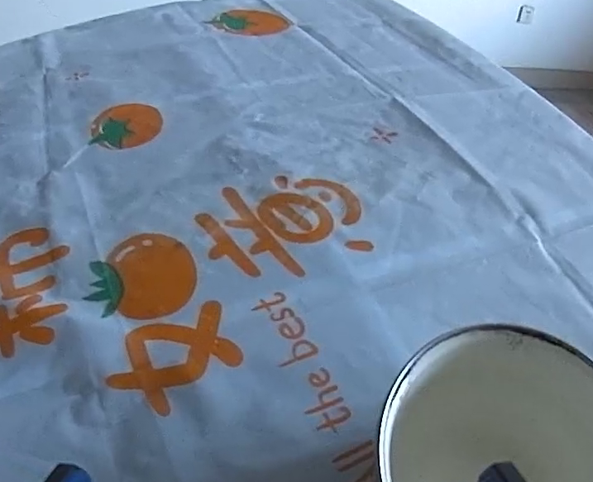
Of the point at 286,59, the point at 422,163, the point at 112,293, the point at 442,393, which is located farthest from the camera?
the point at 286,59

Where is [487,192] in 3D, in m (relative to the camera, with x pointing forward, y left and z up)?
(0.315, -0.124, 0.035)

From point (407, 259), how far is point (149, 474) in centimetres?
16.7

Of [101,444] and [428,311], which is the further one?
[428,311]

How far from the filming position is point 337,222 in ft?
0.92

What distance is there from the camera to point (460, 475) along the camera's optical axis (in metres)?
0.18

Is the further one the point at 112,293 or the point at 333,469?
the point at 112,293

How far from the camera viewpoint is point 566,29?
7.375 ft

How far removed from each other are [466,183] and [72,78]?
1.095 ft

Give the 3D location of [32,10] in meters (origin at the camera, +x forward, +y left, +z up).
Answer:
(1.336, 0.812, 0.772)

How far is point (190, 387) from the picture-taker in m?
0.20

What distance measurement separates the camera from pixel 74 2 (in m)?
1.39

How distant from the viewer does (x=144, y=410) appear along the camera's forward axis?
19.1cm

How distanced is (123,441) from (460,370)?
13.3 centimetres

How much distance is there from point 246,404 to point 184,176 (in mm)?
156

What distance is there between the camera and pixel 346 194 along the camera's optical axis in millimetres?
297

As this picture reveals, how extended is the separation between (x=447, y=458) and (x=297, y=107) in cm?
27.1

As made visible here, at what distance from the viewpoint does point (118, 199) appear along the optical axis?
0.28 metres

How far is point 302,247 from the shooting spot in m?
0.26

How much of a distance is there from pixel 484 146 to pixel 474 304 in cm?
15.9

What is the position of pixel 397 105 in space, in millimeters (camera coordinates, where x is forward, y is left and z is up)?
(386, -79, 109)

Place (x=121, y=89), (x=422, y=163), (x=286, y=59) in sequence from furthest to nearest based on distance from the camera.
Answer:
(x=286, y=59) > (x=121, y=89) > (x=422, y=163)

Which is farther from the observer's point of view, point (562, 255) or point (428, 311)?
point (562, 255)
